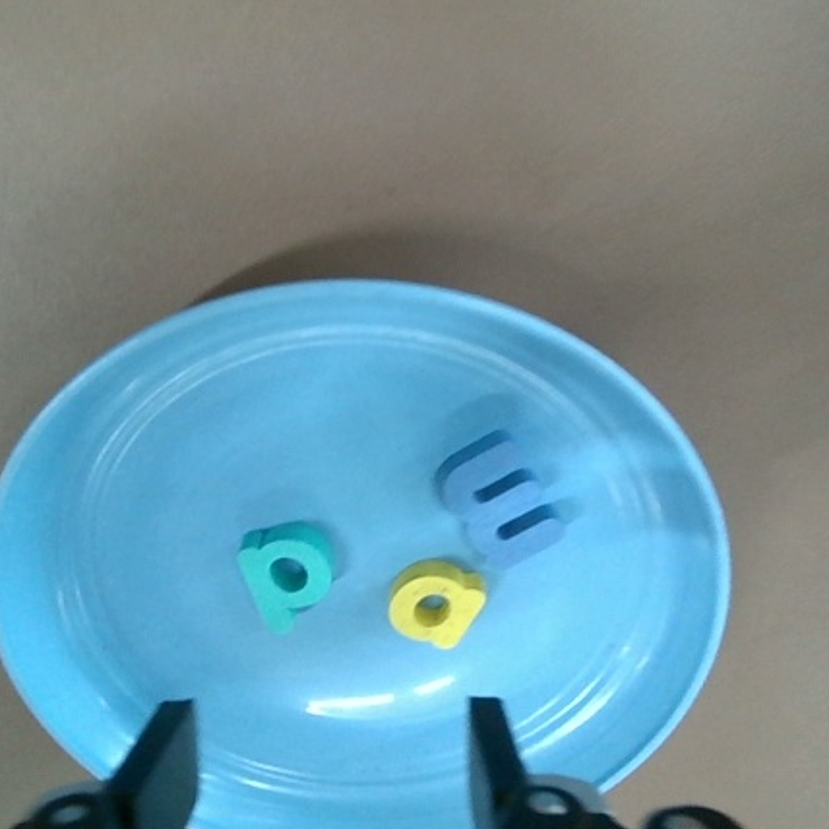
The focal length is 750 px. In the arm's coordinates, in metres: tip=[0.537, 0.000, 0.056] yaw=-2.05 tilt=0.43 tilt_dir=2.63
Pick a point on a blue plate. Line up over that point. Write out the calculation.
Blue plate: pixel (316, 403)
Spot straight below the gripper: (345, 567)
Gap right in the image ≈ -0.005 m
Gap up in the image ≈ 0.051 m
Image right, in the arm's axes = (cos(yaw), sin(yaw)) = (cos(-2.05), sin(-2.05)) = (-0.461, -0.887)
Image up, in the arm's axes = (-sin(yaw), cos(yaw)) = (0.887, -0.461)
Move = gap right × image right + gap up × image up = -0.005 × (-0.461, -0.887) + 0.051 × (0.887, -0.461) = (0.048, -0.019) m
Target = tip + move = (0.537, 0.000) + (0.048, -0.019) = (0.585, -0.019) m
Length of the move = √(0.048² + (-0.019)²) = 0.052 m
Lined up before moving (within 0.02 m)? 0.052 ≥ 0.02, so no
